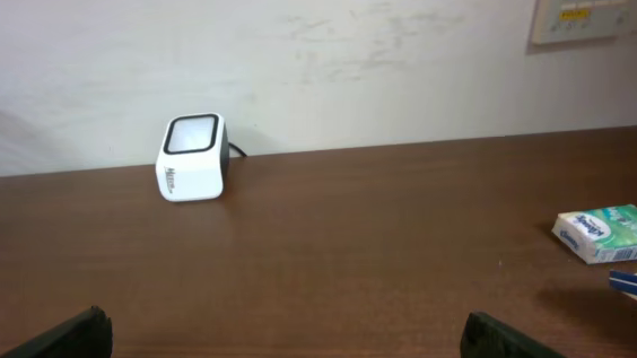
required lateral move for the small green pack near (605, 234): right
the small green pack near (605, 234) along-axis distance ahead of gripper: 21cm
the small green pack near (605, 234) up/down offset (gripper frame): 10cm down
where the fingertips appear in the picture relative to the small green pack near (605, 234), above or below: below
